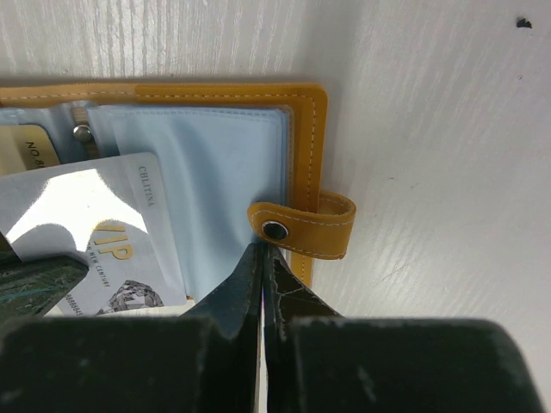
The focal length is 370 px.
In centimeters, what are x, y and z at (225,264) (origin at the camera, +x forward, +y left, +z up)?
(15.5, 2.1, -2.4)

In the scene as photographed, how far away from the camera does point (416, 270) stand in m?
0.166

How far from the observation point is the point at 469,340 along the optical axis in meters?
0.033

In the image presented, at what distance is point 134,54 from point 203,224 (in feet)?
0.207

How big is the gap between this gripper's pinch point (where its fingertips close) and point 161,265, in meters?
0.044

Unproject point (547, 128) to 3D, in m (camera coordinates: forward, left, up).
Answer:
(0.124, -0.089, 0.026)

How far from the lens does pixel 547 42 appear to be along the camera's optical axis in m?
0.107

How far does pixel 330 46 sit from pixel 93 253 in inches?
4.43

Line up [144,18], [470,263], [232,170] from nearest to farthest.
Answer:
[144,18] → [232,170] → [470,263]

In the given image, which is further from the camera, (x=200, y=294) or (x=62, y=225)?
(x=200, y=294)

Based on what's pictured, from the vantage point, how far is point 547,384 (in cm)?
23.1

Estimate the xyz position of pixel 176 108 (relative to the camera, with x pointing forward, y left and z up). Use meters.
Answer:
(0.112, 0.030, 0.030)

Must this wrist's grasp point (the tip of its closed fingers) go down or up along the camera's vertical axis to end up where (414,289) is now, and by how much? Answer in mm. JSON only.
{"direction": "down", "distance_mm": 22}

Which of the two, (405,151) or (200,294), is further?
(200,294)

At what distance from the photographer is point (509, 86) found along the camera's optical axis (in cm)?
11.5

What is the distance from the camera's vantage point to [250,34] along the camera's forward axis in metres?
0.105

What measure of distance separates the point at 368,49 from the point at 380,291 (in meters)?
0.111

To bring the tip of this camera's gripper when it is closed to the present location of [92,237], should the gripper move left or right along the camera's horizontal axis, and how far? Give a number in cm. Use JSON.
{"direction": "left", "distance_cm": 6.3}

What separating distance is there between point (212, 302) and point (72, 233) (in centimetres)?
7.5

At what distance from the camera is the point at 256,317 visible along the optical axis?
0.078 metres

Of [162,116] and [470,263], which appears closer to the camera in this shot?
[162,116]

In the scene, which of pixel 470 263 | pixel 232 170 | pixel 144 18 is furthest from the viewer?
pixel 470 263

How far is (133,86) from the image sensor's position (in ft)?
0.369

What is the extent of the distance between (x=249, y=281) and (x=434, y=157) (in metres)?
0.079

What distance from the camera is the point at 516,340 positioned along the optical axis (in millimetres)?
201

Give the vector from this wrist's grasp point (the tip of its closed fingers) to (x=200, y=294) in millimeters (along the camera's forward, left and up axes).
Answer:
(20, 29, -23)
